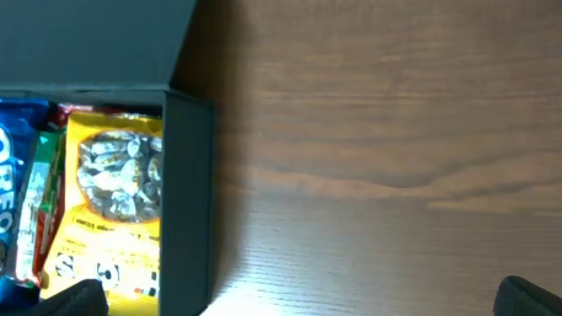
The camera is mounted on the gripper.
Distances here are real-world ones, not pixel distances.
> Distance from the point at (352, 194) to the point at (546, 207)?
Around 14.5 centimeters
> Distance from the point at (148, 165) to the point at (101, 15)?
Around 12.3 centimeters
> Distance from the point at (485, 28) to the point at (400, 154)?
Around 11.5 centimeters
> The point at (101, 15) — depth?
Around 31.6 centimeters
